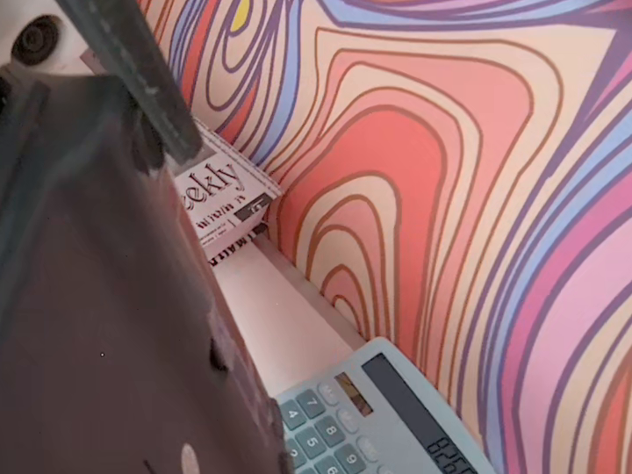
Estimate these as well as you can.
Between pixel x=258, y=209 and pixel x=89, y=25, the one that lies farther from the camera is pixel x=258, y=209.
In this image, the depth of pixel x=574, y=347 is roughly 0.45 m.
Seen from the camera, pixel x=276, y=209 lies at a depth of 0.57 m.
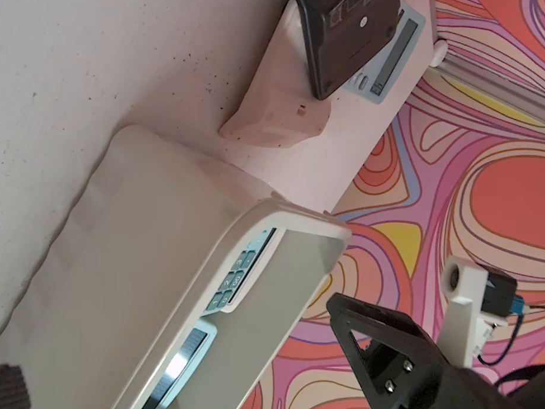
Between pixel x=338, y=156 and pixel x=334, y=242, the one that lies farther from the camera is pixel x=338, y=156.
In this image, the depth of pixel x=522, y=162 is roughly 0.75 m.
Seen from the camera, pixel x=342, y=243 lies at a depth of 0.37 m.
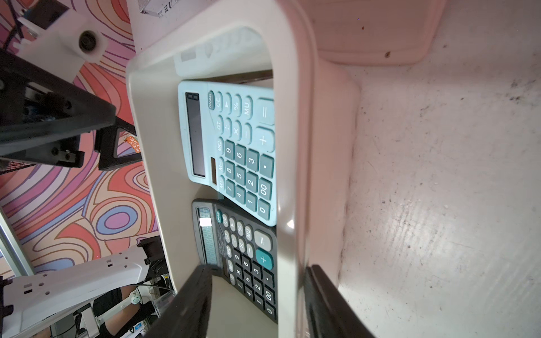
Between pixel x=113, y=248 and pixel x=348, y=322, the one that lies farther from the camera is pixel x=113, y=248.
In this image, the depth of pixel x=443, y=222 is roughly 0.16 m.
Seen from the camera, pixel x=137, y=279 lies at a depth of 0.42 m.
